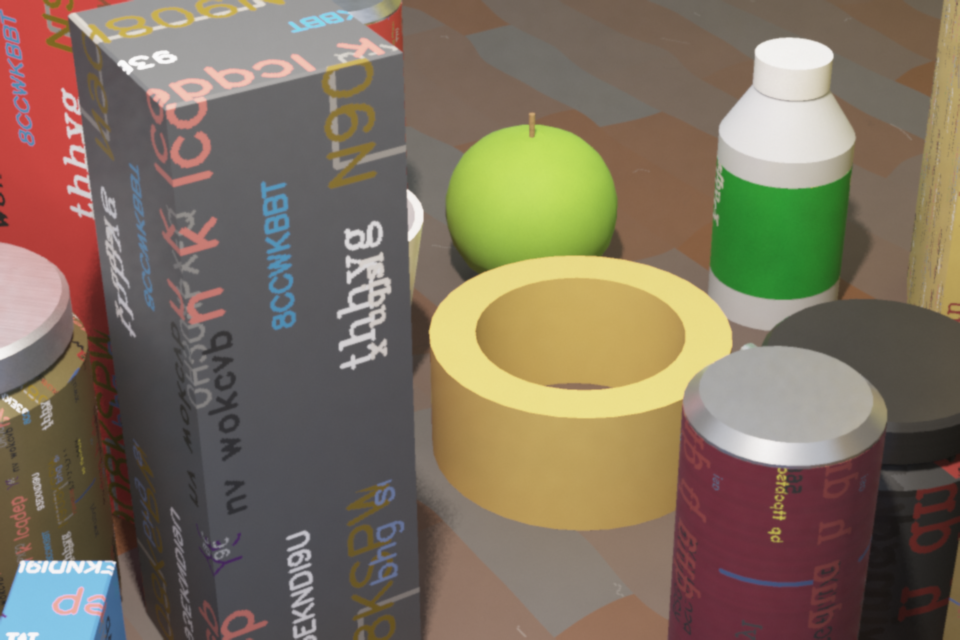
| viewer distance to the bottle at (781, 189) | 0.726 m |
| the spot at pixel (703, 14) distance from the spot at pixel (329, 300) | 0.585 m |
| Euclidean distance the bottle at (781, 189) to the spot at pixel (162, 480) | 0.292 m |
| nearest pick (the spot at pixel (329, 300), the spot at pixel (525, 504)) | the spot at pixel (329, 300) |
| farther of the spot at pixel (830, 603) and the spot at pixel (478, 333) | the spot at pixel (478, 333) |
